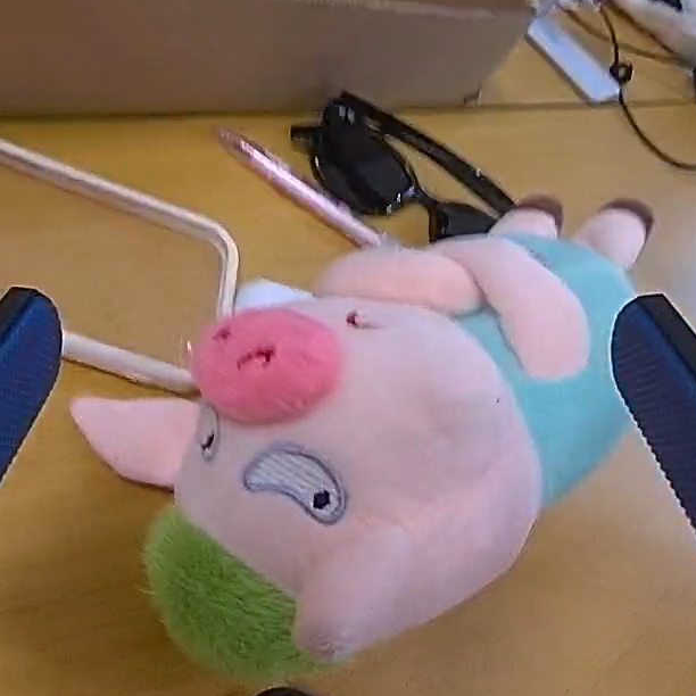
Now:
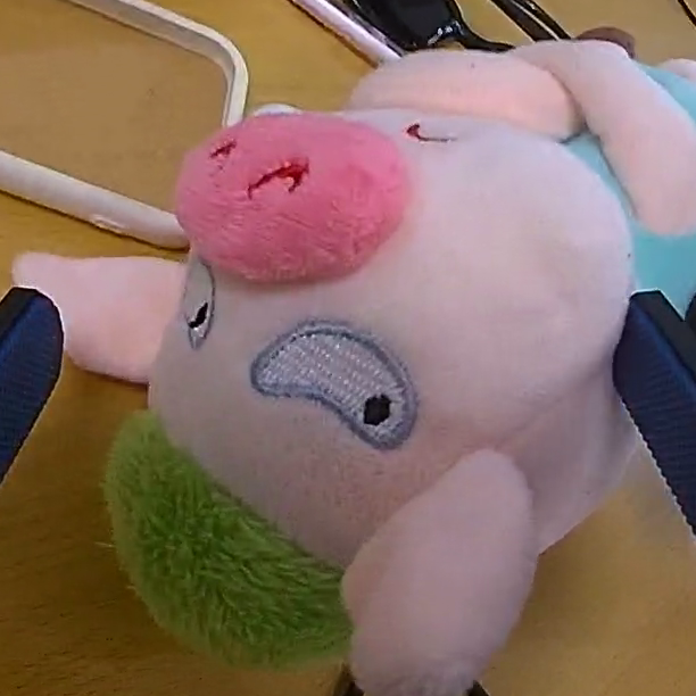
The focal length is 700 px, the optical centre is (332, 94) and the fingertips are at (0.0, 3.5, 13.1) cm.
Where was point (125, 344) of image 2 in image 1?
[157, 460]
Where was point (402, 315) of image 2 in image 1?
[337, 443]
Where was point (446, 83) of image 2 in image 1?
[384, 275]
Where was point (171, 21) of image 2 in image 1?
[175, 214]
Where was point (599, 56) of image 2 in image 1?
[499, 248]
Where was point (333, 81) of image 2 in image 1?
[308, 252]
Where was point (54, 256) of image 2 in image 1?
[98, 398]
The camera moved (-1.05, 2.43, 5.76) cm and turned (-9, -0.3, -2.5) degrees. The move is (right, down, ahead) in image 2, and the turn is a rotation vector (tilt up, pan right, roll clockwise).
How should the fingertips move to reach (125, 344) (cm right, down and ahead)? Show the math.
Match in image 1: (157, 460)
Lens distortion: too large to triangulate
Depth by eye ≈ 13.7 cm
Right of the camera ≈ -4.4 cm
Down from the camera ≈ 5.3 cm
From the fingertips = (right, down, depth) − fingertips = (-4.4, 5.3, 13.7) − (0.0, 3.5, 13.1) = (-4.4, 1.8, 0.6) cm
Between the fingers? no
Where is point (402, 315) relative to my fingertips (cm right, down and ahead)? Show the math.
Match in image 1: (337, 443)
Lens distortion: noticeable, but triangulation still works here
Corrected for the turn = (337, 443) rotated by (9, 0.3, 2.5) degrees = (328, 315)
Disparity in x = 328 − 402 = -74 px
Pixels from centre = 328 − 332 = -4 px
Depth = (focal length × move right − pixels from centre × move ahead) / disparity = (700 × (-1.05) − (-4) × 5.76) / (-74) = (-735 − (-23.04)) / (-74) = -711.96 / (-74) = 9.6 cm
Right of the camera ≈ 1.0 cm
Down from the camera ≈ 3.2 cm
From the fingertips = (right, down, depth) − fingertips = (1.0, 3.2, 9.6) − (0.0, 3.5, 13.1) = (1.0, -0.3, -3.5) cm
Between the fingers? maybe
